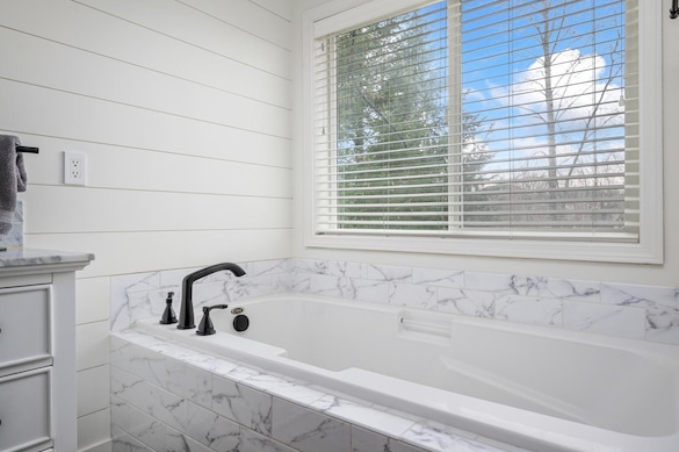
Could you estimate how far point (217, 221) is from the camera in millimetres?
2255

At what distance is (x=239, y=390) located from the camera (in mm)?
1244

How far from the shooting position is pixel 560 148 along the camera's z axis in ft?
5.80

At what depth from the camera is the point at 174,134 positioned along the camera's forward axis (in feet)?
6.72

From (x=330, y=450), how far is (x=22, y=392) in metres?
0.81

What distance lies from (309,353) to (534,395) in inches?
46.8

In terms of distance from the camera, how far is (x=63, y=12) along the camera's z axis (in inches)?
65.9

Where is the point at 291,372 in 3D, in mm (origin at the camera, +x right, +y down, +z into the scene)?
(-140, 431, 1272)

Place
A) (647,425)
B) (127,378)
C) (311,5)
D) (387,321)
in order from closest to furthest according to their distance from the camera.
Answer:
(647,425) → (127,378) → (387,321) → (311,5)

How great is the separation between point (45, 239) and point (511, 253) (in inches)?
72.7

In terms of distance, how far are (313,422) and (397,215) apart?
1.41m

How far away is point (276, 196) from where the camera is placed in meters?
2.60

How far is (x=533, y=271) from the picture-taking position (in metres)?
1.81

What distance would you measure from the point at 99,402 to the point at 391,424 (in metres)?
1.38

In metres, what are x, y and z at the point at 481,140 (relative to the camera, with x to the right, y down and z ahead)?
(0.66, -0.40, 1.98)

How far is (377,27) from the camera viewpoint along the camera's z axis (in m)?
2.39

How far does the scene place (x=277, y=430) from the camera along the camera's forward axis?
1.14 metres

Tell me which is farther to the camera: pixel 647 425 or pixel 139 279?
pixel 139 279

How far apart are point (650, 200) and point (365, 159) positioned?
1397 mm

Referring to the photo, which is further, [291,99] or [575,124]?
[291,99]

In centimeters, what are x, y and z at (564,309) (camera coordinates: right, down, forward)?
(91, 34, 171)

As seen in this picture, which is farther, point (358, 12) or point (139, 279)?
point (358, 12)

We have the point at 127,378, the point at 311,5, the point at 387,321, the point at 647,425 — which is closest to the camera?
the point at 647,425
